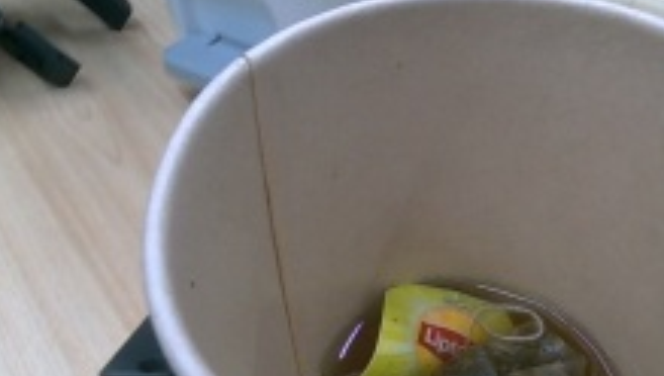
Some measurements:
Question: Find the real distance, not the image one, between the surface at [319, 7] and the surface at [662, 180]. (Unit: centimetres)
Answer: 29.2 centimeters

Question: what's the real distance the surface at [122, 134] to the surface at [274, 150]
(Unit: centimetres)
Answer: 32.8 centimeters

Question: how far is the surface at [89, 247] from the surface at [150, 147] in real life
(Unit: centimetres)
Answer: 7.8 centimeters

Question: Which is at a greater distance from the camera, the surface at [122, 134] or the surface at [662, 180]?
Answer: the surface at [122, 134]

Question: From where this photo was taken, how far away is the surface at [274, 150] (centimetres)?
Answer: 9.4 centimeters

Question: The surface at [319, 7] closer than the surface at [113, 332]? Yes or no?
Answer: no

